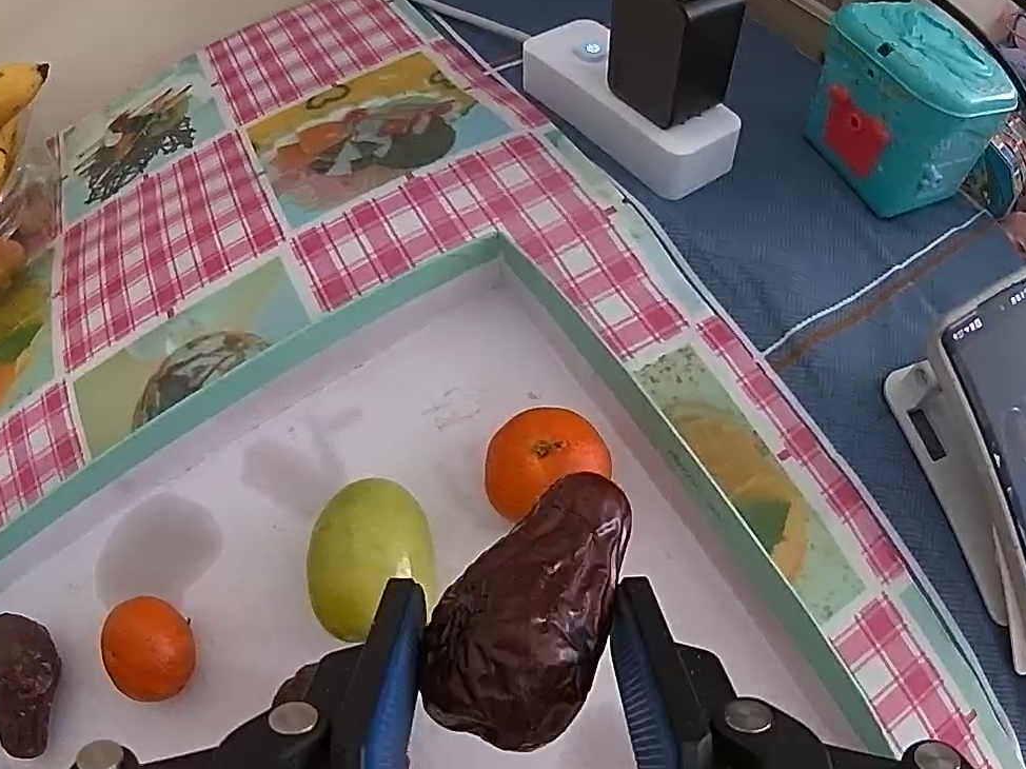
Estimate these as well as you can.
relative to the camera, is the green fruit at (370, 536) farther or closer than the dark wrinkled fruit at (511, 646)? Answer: Farther
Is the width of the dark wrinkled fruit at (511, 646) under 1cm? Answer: No
